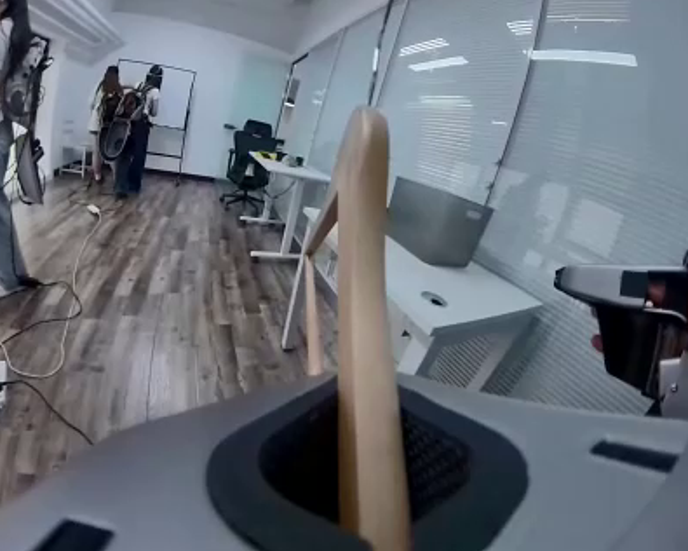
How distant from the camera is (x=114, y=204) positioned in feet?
7.592

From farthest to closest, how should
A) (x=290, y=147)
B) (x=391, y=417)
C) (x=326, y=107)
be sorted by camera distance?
(x=290, y=147) → (x=326, y=107) → (x=391, y=417)

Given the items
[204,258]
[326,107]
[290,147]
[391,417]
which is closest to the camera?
[391,417]

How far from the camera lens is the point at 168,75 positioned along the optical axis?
2800mm

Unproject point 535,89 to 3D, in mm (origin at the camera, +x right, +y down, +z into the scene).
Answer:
(770, -730, 747)

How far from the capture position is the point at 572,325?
72.6 cm

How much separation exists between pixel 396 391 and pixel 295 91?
14.481ft

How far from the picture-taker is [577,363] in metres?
0.705

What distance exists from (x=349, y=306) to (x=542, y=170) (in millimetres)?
1083

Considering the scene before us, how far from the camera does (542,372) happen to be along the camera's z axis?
81.0cm

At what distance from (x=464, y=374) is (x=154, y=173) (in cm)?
464.0

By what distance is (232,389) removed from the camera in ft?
3.592

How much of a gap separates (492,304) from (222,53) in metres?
4.763

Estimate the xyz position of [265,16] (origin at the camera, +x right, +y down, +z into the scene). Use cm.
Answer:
(-132.4, -407.2, 296.2)

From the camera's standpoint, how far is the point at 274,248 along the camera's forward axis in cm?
251.9

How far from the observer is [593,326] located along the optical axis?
66.6cm

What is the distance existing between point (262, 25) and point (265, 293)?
4.318m

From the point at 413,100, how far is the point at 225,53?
12.017ft

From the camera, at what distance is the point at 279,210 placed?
130.72 inches

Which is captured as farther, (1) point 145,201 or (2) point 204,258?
(1) point 145,201

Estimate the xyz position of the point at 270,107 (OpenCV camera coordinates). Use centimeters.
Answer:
(-126.1, -278.6, 380.7)

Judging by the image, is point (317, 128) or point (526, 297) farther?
point (317, 128)
